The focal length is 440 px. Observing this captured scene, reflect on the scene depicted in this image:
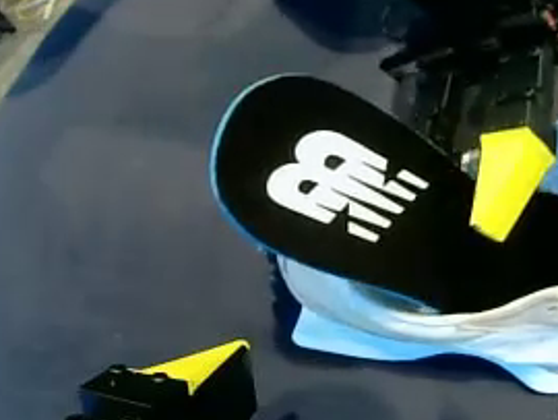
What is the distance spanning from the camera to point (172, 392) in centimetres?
9.5

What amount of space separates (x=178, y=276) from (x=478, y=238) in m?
0.197

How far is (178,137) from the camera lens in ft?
1.122

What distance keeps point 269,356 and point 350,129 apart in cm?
16.9

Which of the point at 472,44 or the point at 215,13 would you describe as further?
the point at 215,13

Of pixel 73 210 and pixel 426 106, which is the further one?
pixel 73 210

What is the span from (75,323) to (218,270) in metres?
0.116

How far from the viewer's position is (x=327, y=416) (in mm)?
233

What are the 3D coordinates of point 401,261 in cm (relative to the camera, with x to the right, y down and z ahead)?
(4.3, 1.8, 14.7)

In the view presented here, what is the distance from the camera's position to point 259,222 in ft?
0.406

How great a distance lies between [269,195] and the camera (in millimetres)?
125

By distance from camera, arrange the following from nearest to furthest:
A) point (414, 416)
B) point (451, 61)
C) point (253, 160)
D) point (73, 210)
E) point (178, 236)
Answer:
point (253, 160), point (451, 61), point (414, 416), point (178, 236), point (73, 210)

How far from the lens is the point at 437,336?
0.174 m

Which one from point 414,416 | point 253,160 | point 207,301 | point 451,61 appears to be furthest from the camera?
point 207,301

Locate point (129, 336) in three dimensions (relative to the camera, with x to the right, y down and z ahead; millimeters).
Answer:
(-104, 82, 271)

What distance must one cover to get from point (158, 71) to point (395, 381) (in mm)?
325

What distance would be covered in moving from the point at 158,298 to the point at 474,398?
0.209m

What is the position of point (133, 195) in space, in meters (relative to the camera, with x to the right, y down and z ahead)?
(-0.113, -0.010, 0.322)

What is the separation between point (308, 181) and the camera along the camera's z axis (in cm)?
12.9

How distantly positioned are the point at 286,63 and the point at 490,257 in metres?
0.265

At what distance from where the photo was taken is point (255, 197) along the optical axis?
123mm

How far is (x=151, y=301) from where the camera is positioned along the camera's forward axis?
281 mm

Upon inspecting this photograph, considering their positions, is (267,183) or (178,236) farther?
(178,236)
